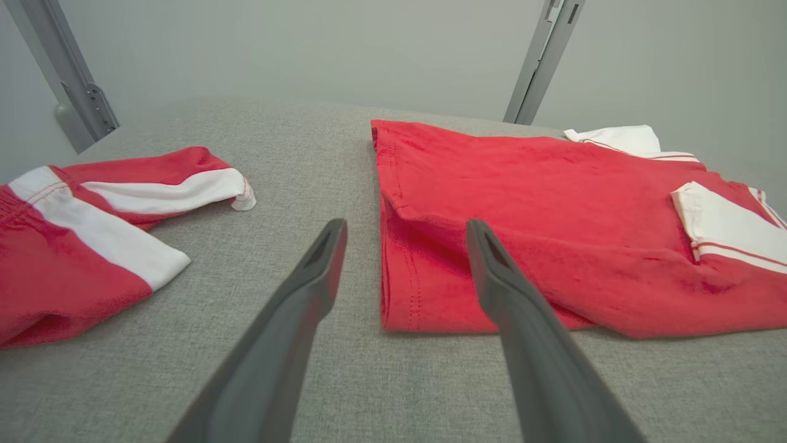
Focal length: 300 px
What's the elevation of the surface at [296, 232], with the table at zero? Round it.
Its height is 0 in.
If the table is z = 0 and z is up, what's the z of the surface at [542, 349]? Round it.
It's 4 in up.
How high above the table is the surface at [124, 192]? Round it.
Its height is 1 in.
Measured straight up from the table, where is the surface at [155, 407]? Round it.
Its height is 0 in.
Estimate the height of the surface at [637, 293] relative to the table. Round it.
Its height is 1 in.
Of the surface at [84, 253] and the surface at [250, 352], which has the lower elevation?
The surface at [84, 253] is lower.
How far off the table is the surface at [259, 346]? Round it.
Its height is 4 in.
